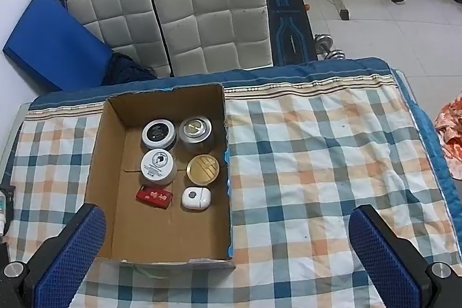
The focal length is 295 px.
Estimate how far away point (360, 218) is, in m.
0.102
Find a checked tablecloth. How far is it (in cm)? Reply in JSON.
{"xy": [324, 170], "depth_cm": 57.0}
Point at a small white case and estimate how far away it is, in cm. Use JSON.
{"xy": [195, 198], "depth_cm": 54.4}
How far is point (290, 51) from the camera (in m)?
1.630
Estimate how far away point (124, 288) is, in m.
0.474
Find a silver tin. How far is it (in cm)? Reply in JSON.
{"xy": [195, 130], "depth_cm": 58.7}
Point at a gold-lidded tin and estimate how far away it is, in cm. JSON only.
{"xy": [203, 168], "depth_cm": 57.1}
